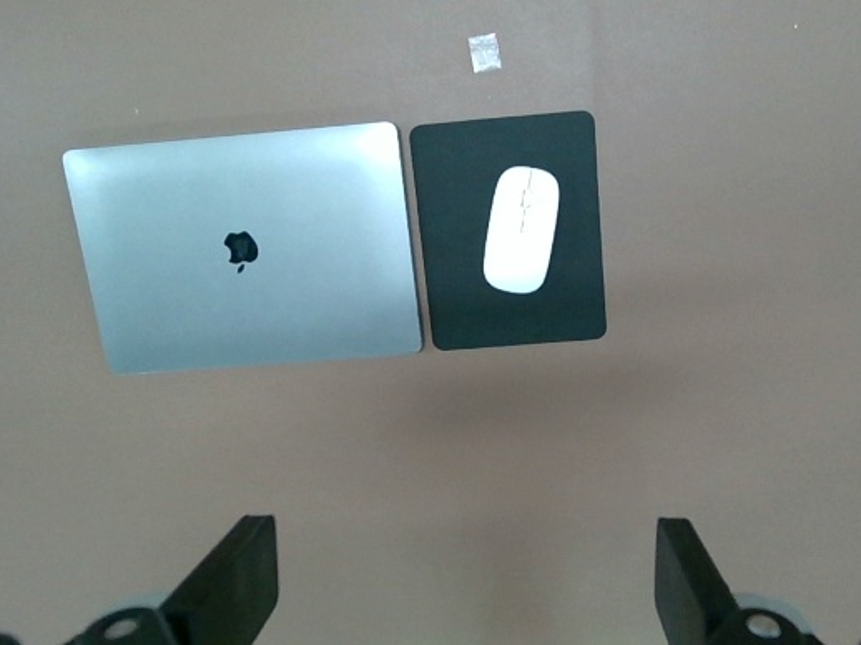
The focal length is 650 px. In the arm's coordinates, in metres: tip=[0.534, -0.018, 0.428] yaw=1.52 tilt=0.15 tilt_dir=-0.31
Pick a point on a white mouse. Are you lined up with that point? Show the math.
White mouse: pixel (521, 233)
Where the gripper would land: (515, 247)
Offset right in the picture ≈ 0.005 m
Offset up in the picture ≈ 0.013 m
Picture right, in the arm's axes = (cos(yaw), sin(yaw)) = (cos(1.52), sin(1.52)) = (0.051, 0.999)
Picture up, in the arm's axes = (-sin(yaw), cos(yaw)) = (-0.999, 0.051)
Move = offset right × picture right + offset up × picture up = 0.005 × (0.051, 0.999) + 0.013 × (-0.999, 0.051) = (-0.013, 0.006) m
Goal = tip + move = (0.534, -0.018) + (-0.013, 0.006) = (0.521, -0.012) m
Length of the move = √((-0.013)² + 0.006²) = 0.014 m
Lined up (within 0.02 m)? 0.014 < 0.02, so yes
